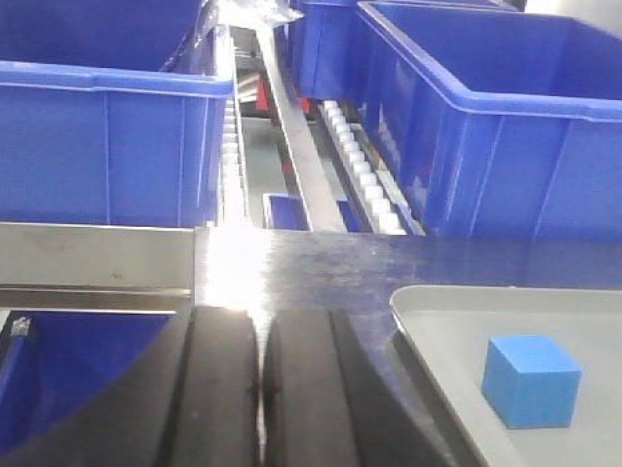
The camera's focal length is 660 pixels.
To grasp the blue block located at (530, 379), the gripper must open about 5 centimeters.
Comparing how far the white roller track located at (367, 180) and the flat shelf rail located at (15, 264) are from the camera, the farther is the white roller track.
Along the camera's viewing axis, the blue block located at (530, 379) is 35 centimeters out.
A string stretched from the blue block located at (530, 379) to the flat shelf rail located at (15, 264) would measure 46 centimeters.
